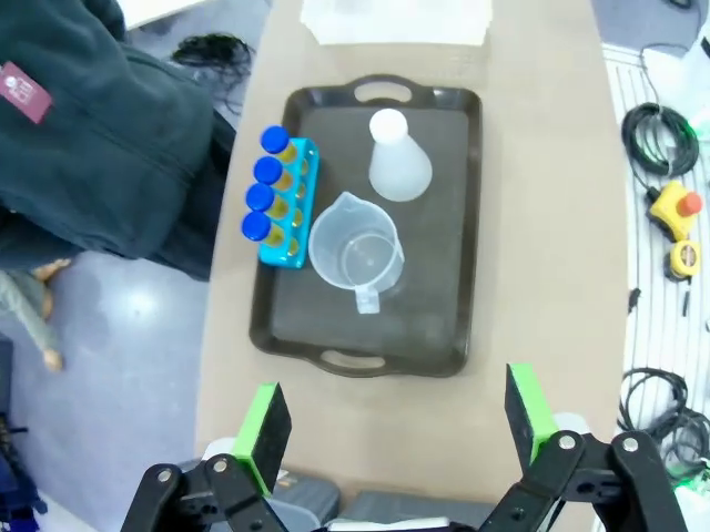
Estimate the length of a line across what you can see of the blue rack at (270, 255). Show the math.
Actual span ≈ 17.4 cm
Edge pixels: (280, 266), (299, 138)
Apparent span = √((299 − 280)² + (266 − 138)²) = 129 px
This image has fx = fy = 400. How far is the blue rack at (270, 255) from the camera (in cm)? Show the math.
Distance from the camera = focal length × actual span ÷ apparent span = 400 × 17.4 ÷ 129 = 54.0 cm
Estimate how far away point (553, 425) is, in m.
0.098
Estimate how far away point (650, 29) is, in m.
1.332
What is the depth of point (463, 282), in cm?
49.8
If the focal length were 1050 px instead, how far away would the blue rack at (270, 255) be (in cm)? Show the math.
Distance from the camera = focal length × actual span ÷ apparent span = 1050 × 17.4 ÷ 129 = 141.6 cm
